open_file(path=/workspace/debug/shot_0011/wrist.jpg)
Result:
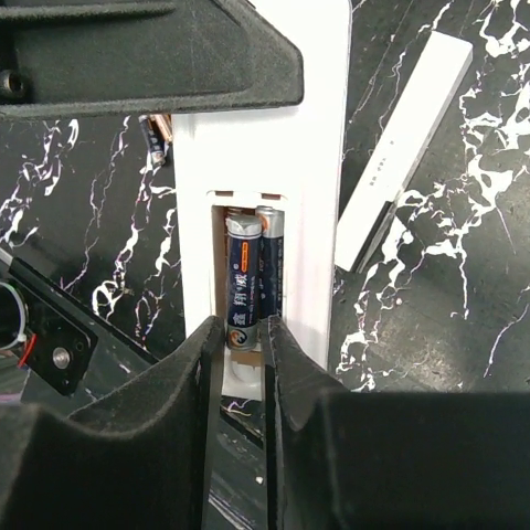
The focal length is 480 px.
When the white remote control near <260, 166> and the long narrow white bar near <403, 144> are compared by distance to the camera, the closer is the white remote control.
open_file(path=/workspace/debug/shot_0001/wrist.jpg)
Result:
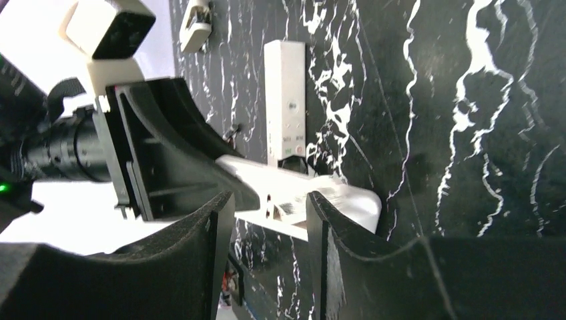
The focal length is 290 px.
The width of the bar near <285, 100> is 35 mm.
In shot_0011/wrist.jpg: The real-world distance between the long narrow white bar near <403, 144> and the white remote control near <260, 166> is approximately 188 mm.
